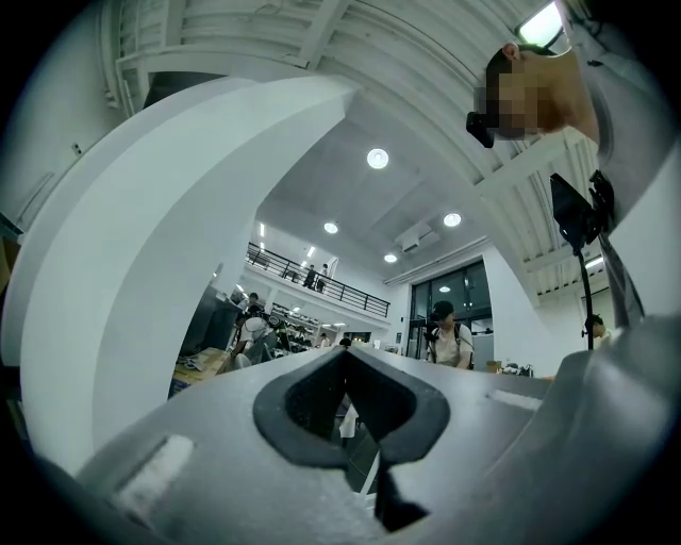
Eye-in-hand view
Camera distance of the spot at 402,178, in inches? ~168.4 inches
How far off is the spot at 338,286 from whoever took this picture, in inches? ~271.7 inches
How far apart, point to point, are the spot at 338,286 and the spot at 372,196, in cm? ~388.1 centimetres
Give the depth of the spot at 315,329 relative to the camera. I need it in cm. ~598.1 centimetres
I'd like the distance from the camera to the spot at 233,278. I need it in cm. ~309.2 centimetres
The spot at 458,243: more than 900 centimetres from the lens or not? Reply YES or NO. NO
